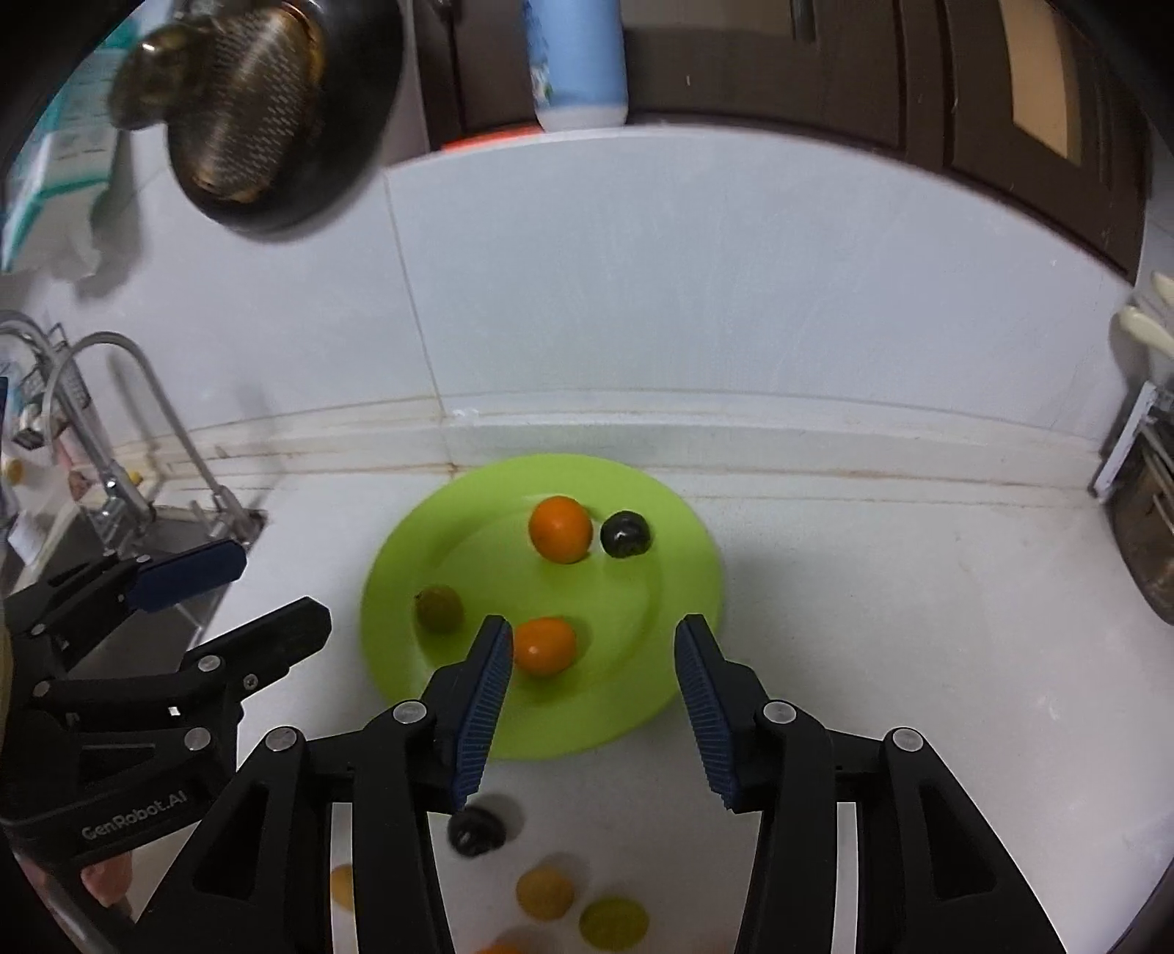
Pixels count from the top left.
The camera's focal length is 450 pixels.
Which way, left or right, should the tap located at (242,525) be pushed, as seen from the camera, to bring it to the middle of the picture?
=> right
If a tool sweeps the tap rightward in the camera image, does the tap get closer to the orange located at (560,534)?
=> yes
